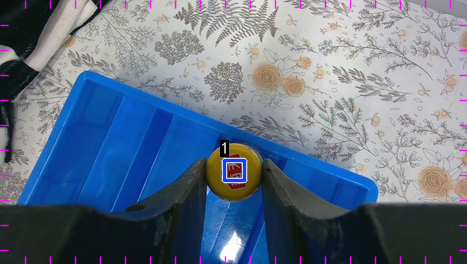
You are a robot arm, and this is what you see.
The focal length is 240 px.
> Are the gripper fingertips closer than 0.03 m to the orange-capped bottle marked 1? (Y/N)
Y
